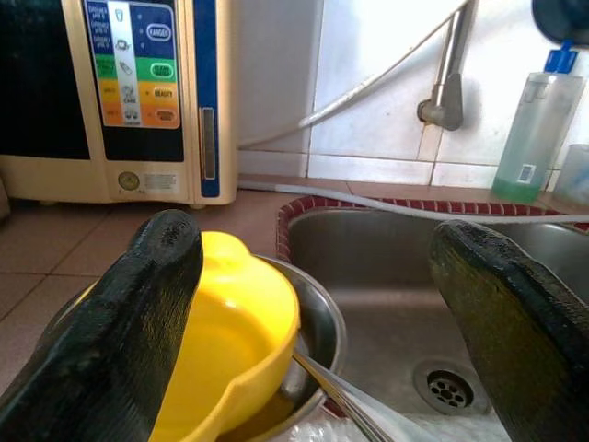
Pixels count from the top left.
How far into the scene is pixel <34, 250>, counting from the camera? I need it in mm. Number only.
318

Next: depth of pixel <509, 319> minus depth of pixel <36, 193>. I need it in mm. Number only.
-285

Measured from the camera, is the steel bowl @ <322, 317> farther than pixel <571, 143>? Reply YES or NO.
NO

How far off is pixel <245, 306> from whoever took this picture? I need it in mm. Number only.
232

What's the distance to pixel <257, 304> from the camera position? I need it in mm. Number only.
226

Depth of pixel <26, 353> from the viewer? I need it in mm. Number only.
222

